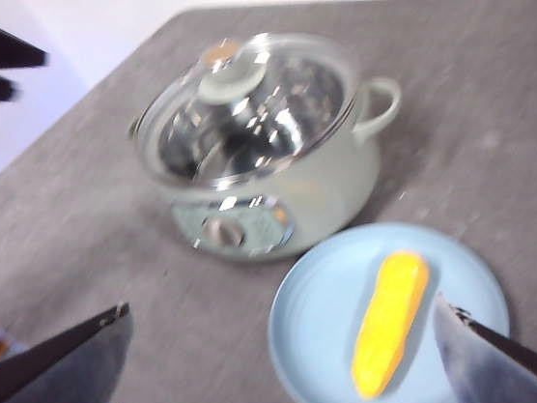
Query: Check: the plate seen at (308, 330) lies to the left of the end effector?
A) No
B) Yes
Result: A)
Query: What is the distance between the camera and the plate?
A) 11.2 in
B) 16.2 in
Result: B)
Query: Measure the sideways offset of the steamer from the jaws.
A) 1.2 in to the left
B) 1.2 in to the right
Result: A)
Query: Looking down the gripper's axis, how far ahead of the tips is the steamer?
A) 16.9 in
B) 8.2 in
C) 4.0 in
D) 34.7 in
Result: A)
